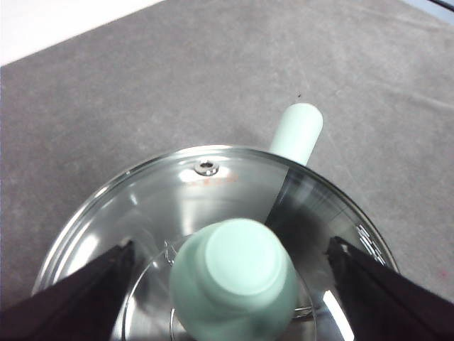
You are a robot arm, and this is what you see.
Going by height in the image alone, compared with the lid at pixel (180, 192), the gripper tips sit lower.
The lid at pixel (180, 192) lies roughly 62 millimetres from the fingertips.
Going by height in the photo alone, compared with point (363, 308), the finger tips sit higher.
